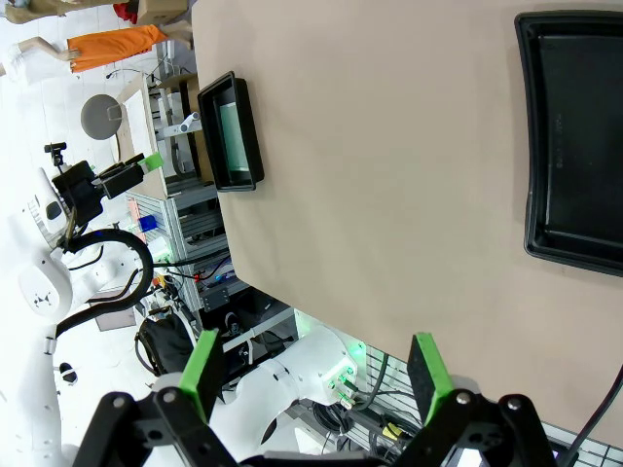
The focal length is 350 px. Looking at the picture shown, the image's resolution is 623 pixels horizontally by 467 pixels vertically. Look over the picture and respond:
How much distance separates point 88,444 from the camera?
0.067 metres

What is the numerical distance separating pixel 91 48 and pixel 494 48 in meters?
2.425

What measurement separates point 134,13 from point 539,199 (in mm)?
3129

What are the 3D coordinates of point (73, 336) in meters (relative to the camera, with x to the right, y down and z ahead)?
(-1.975, 0.777, 2.336)

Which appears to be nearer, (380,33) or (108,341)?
(380,33)

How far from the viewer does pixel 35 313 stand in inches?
15.05

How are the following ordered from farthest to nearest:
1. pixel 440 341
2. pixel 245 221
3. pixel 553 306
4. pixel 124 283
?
pixel 124 283 → pixel 245 221 → pixel 440 341 → pixel 553 306

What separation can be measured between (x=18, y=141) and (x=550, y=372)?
328.0cm

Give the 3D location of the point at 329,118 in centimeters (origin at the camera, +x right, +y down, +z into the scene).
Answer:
(2.1, -15.0, 40.1)

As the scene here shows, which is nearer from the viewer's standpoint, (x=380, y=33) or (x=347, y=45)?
(x=380, y=33)

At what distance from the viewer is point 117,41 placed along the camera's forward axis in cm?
181.5

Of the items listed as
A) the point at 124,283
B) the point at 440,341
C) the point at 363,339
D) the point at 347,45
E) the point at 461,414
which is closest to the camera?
the point at 461,414

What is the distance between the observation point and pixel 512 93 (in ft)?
0.773

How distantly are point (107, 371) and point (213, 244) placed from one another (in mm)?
1826

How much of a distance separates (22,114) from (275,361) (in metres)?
2.908

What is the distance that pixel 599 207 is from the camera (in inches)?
8.15

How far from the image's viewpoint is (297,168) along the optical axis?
1.567 ft

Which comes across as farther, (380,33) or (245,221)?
(245,221)

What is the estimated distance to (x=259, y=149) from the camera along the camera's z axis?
1.732ft

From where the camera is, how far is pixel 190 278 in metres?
1.659

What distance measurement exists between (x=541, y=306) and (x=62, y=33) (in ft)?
11.437

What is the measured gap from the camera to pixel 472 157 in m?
0.286

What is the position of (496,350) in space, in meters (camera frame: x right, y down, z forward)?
(0.199, 0.116, 0.325)
